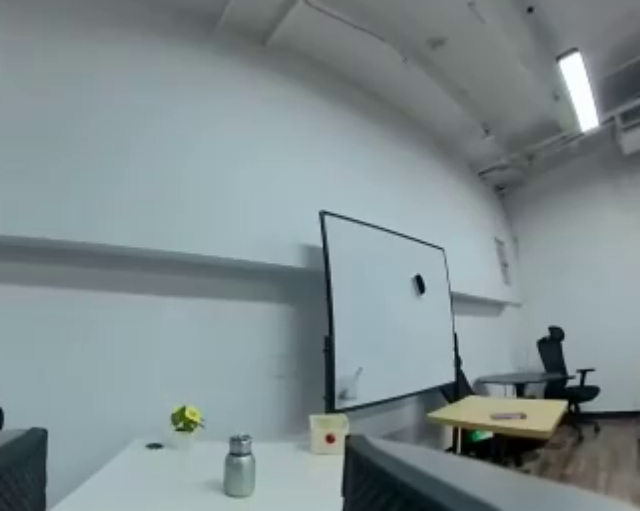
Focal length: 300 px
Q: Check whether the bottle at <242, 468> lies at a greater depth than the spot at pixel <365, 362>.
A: no
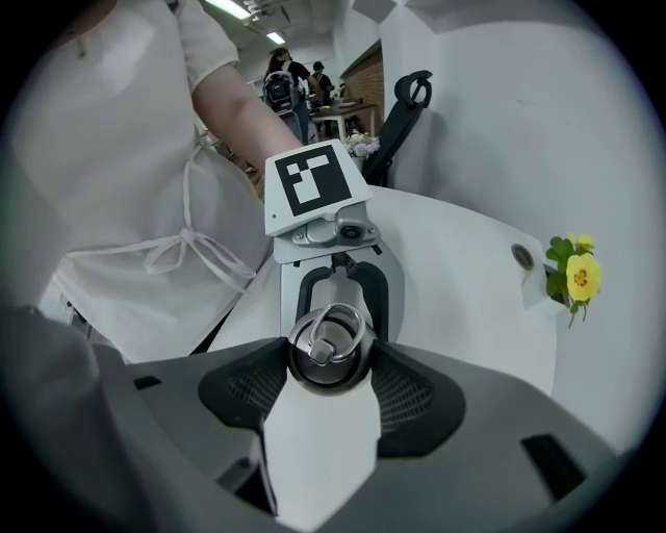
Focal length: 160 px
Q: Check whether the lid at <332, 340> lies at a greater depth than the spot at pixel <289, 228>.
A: no
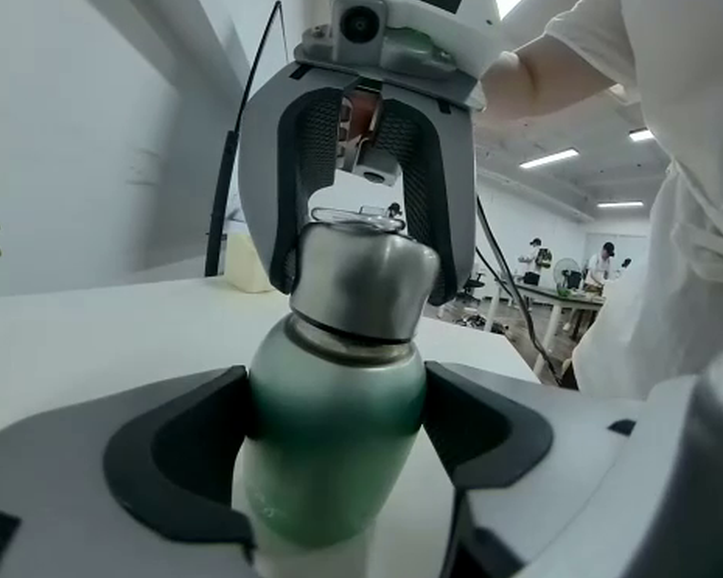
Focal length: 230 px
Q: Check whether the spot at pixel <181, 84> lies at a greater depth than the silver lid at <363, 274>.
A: yes
